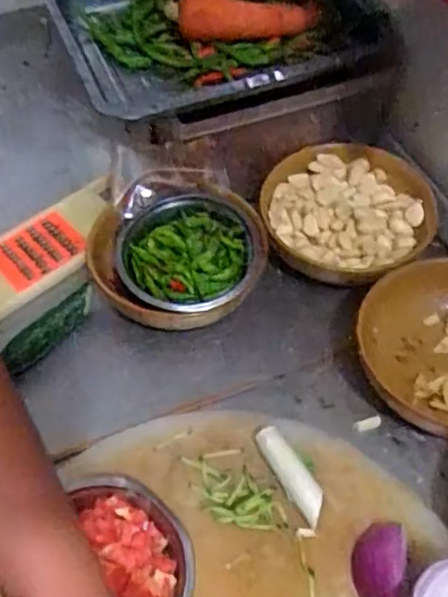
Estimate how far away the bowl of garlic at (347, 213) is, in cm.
70.8
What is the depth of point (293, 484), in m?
0.537
